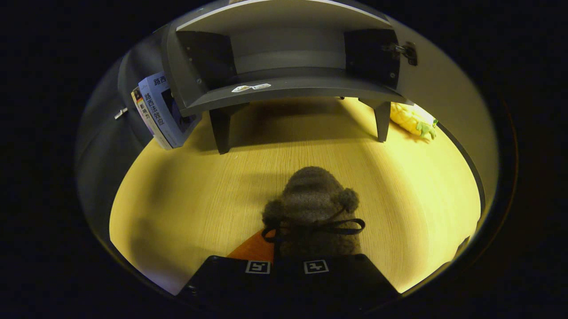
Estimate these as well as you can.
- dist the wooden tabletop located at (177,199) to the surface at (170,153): 17 cm
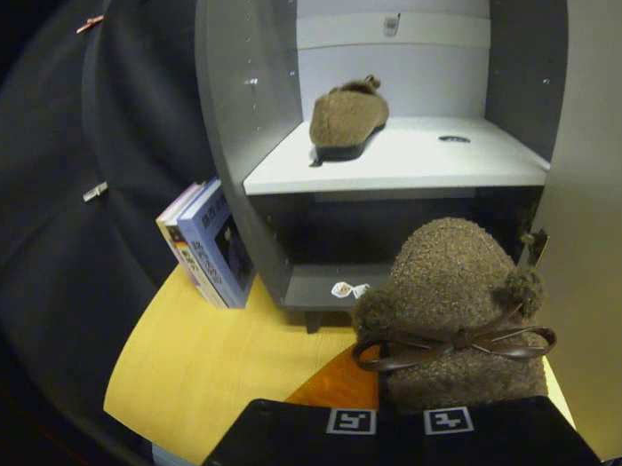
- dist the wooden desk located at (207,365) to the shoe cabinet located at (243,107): 46 cm
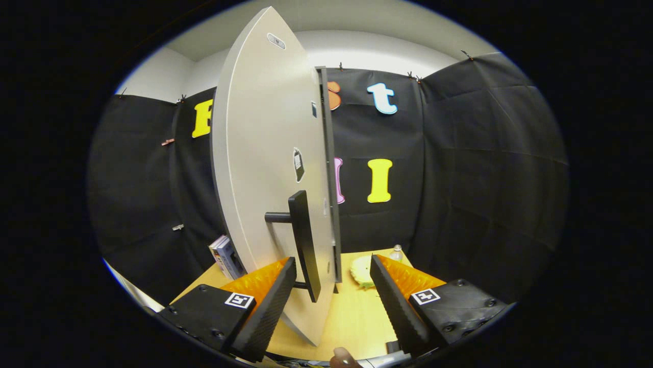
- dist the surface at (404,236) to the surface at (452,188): 55 cm
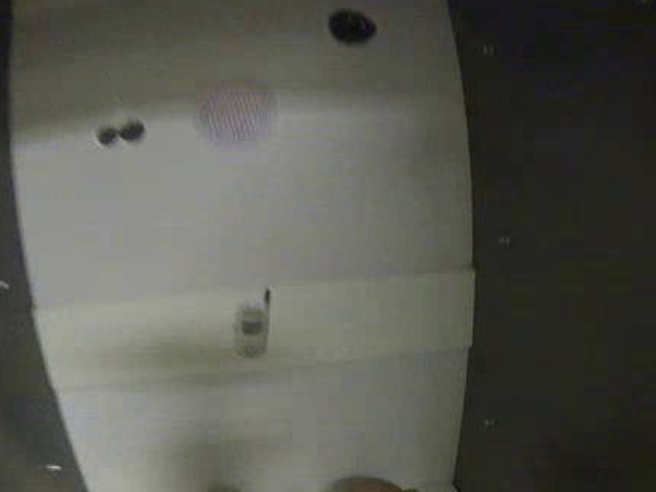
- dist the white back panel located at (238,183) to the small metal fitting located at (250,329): 12 cm
